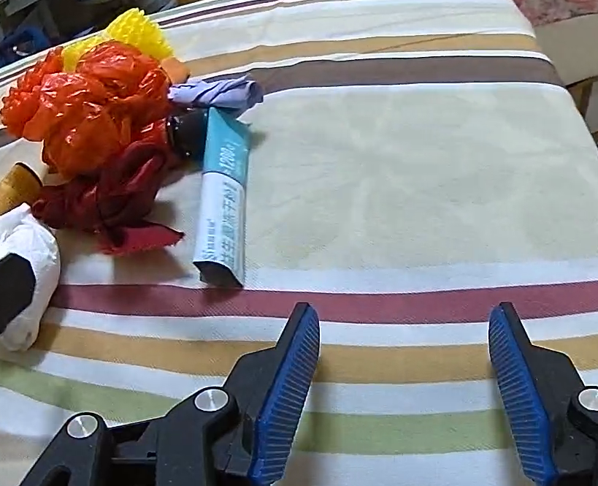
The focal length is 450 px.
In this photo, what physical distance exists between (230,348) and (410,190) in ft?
0.29

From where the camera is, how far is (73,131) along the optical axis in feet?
0.56

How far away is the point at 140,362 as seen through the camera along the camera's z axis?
147 mm

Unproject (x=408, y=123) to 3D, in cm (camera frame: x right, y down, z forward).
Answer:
(4.9, -5.4, 19.5)

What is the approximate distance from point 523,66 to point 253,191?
16.1 cm

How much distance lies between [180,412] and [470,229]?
4.60 inches

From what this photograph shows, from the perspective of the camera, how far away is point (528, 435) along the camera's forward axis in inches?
2.91

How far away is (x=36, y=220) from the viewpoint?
17.3 cm

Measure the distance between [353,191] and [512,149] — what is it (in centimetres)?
7.1

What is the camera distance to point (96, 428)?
0.08 metres

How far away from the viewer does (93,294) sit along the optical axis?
0.17 metres

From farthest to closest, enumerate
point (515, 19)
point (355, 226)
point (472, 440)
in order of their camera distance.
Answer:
point (515, 19) > point (355, 226) > point (472, 440)

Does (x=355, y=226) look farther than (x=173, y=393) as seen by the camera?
Yes

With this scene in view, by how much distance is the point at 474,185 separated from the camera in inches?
6.46

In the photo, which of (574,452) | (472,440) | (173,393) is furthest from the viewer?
(173,393)

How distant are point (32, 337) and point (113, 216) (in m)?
0.06

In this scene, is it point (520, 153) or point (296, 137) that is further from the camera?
point (296, 137)

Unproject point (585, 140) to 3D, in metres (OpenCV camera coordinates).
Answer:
(0.127, -0.045, 0.168)

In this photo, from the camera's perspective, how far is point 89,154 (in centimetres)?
17.6

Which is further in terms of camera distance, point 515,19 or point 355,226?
point 515,19

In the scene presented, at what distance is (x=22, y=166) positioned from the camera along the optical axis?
8.49 inches

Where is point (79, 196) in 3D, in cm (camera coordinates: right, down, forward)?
(-9.6, -1.7, 17.8)

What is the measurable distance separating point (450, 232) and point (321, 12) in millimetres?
224
